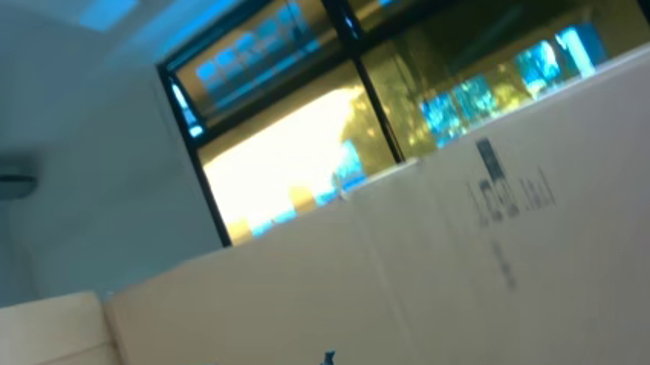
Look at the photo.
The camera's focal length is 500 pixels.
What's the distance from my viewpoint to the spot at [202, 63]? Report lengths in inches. ~132.7 in
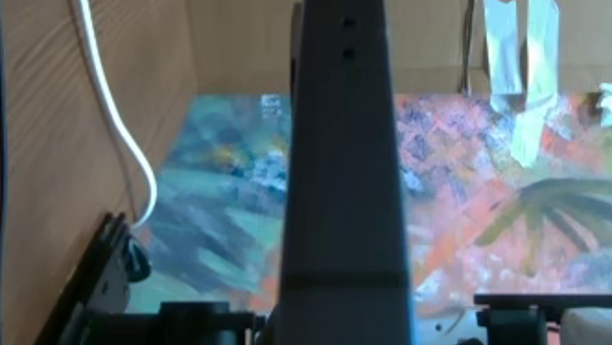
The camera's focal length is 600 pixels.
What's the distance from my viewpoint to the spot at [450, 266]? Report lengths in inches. ~47.7 in
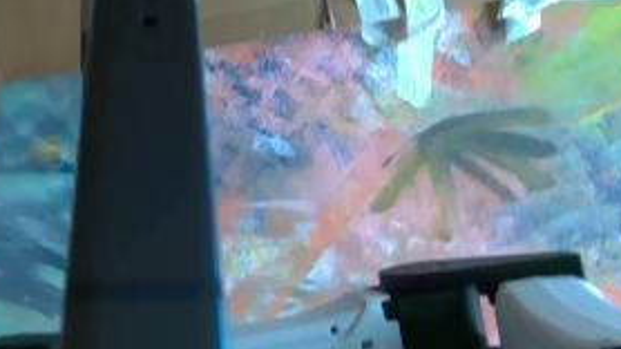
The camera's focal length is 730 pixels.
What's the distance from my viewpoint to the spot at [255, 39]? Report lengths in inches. ~38.4 in
